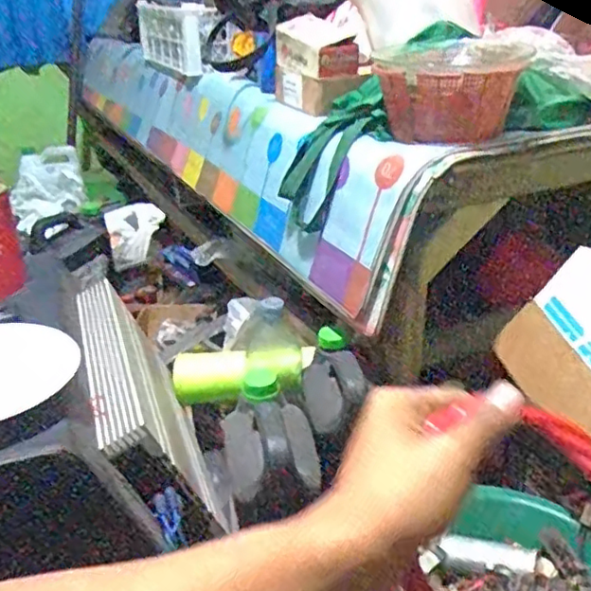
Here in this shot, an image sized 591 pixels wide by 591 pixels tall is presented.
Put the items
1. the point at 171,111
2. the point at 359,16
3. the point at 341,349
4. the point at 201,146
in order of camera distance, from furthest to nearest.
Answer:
the point at 171,111, the point at 201,146, the point at 359,16, the point at 341,349

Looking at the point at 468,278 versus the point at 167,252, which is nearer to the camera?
the point at 468,278

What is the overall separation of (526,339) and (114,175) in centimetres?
161.8

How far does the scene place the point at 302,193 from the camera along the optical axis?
0.919 meters

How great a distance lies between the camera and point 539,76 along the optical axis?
0.841 meters

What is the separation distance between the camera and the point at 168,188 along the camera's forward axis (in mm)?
1764

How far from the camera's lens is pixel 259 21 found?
1149 mm

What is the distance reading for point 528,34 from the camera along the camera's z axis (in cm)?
86.0

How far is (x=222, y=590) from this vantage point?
0.935ft

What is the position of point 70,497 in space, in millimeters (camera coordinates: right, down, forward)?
(-244, 219, 680)

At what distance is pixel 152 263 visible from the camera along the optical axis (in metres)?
1.655

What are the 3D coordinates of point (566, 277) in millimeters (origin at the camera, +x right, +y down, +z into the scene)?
(357, -24, 824)

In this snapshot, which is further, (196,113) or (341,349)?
(196,113)

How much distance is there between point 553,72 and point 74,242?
1.041 metres

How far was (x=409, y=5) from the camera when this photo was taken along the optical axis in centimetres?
104.7

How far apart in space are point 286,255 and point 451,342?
0.285 metres

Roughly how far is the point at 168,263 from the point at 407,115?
3.322 feet

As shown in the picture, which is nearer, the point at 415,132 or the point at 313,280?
the point at 415,132

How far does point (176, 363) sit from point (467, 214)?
51.7 cm

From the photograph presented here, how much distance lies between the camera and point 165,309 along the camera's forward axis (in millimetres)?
1491

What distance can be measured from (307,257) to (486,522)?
474mm

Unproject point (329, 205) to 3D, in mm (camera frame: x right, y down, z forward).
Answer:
(47, -125, 879)

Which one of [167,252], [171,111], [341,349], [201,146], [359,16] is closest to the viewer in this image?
[341,349]
